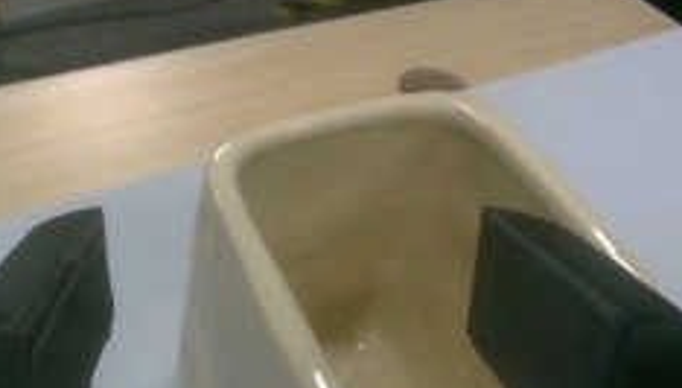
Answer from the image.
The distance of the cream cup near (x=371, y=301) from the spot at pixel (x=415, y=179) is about 6 centimeters.
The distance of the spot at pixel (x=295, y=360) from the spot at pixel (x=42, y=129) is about 25 centimeters.
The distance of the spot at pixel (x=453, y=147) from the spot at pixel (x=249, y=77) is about 21 centimeters.
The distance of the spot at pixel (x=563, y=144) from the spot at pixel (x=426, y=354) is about 18 centimeters.
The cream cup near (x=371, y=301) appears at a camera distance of 22 centimeters.
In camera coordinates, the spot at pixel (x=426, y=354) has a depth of 22 centimeters.
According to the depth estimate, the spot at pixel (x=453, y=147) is 18 centimeters from the camera.
